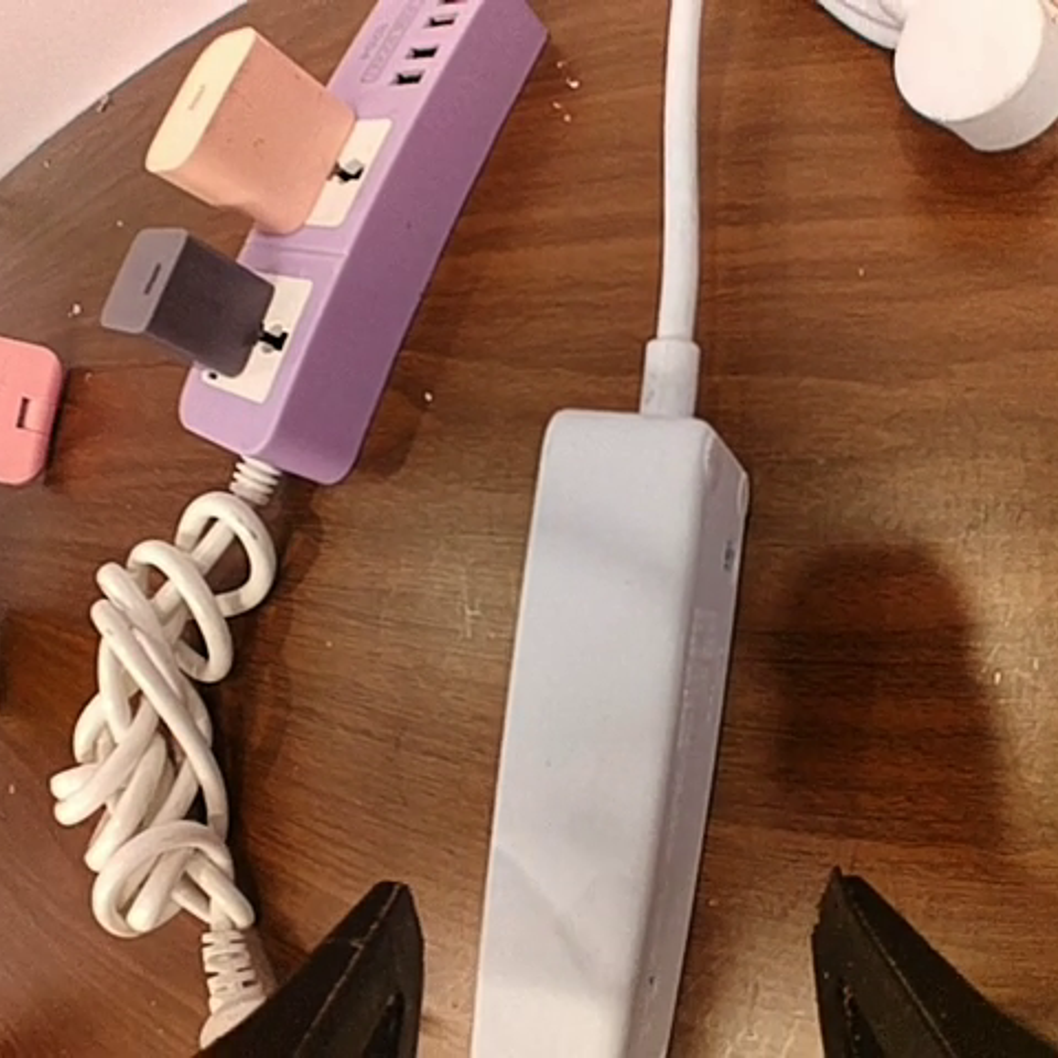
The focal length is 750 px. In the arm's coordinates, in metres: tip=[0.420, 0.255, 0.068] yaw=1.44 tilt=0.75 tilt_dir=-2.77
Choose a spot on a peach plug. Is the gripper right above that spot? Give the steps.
Peach plug: at (243, 128)
Spot straight below the gripper: (657, 898)
Error right in the picture: about -0.090 m
Error up in the picture: about 0.163 m
Picture right, in the arm's axes = (cos(yaw), sin(yaw)) = (cos(1.44), sin(1.44)) = (0.130, 0.991)
Picture up, in the arm's axes = (-sin(yaw), cos(yaw)) = (-0.991, 0.130)
Move = error right * picture right + error up * picture up = -0.090 * (0.130, 0.991) + 0.163 * (-0.991, 0.130) = (-0.173, -0.068) m
Target = tip + move = (0.420, 0.255) + (-0.173, -0.068) = (0.247, 0.187) m
Length of the move = sqrt((-0.173)^2 + (-0.068)^2) = 0.186 m
Lined up (within 0.02 m)? 0.186 >= 0.02, so no
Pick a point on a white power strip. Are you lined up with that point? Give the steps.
White power strip: at (629, 706)
Spot straight below the gripper: (657, 898)
Error right in the picture: about -0.003 m
Error up in the picture: about 0.030 m
Picture right, in the arm's axes = (cos(yaw), sin(yaw)) = (cos(1.44), sin(1.44)) = (0.130, 0.991)
Picture up, in the arm's axes = (-sin(yaw), cos(yaw)) = (-0.991, 0.130)
Move = error right * picture right + error up * picture up = -0.003 * (0.130, 0.991) + 0.030 * (-0.991, 0.130) = (-0.030, 0.001) m
Target = tip + move = (0.420, 0.255) + (-0.030, 0.001) = (0.390, 0.256) m
Length of the move = sqrt((-0.030)^2 + 0.001^2) = 0.030 m
Lined up (within 0.02 m)? 0.030 >= 0.02, so no
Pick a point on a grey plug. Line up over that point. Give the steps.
Grey plug: at (195, 303)
Spot straight below the gripper: (657, 898)
Error right in the picture: about -0.108 m
Error up in the picture: about 0.122 m
Picture right, in the arm's axes = (cos(yaw), sin(yaw)) = (cos(1.44), sin(1.44)) = (0.130, 0.991)
Picture up, in the arm's axes = (-sin(yaw), cos(yaw)) = (-0.991, 0.130)
Move = error right * picture right + error up * picture up = -0.108 * (0.130, 0.991) + 0.122 * (-0.991, 0.130) = (-0.135, -0.091) m
Target = tip + move = (0.420, 0.255) + (-0.135, -0.091) = (0.285, 0.164) m
Length of the move = sqrt((-0.135)^2 + (-0.091)^2) = 0.163 m
Lined up before moving (within 0.02 m)? 0.163 >= 0.02, so no
